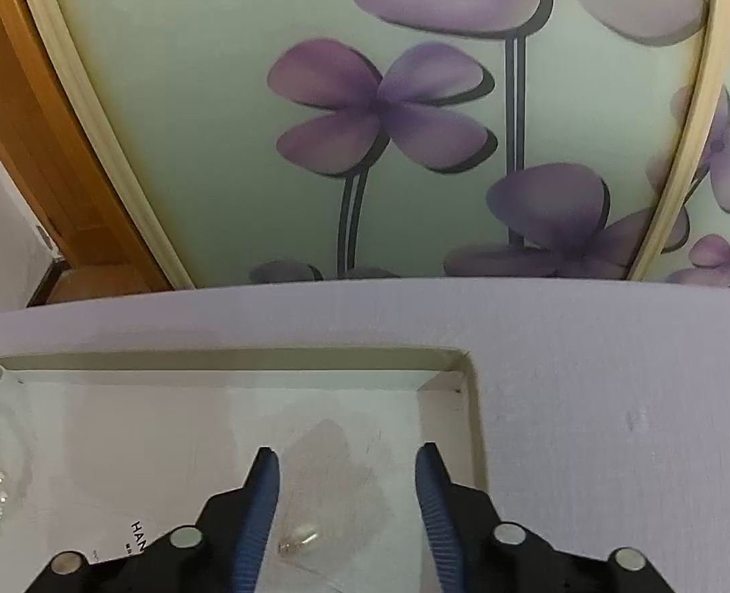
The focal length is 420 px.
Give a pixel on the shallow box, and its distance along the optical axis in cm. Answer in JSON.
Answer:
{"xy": [228, 361], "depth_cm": 18.6}

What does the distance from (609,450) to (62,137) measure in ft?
2.253

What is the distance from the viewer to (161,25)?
0.378 metres

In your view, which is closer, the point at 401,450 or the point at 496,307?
the point at 401,450

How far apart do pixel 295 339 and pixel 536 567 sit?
0.550ft

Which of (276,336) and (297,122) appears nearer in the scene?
(276,336)

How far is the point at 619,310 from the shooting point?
20.2 cm

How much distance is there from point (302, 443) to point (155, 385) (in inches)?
3.37

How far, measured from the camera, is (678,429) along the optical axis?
0.501ft

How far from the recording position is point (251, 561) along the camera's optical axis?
0.074m

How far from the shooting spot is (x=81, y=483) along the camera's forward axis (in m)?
0.161

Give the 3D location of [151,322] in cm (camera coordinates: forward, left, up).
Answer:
(23.3, 13.2, -1.3)

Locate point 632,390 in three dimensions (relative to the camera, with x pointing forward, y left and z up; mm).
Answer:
(171, -133, -42)

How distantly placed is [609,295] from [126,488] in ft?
0.910

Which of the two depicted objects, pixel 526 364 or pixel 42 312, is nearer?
pixel 526 364

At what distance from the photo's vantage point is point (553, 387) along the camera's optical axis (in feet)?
0.583

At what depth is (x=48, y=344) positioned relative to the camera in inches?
9.20

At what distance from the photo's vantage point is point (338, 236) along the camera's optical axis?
64.3 centimetres
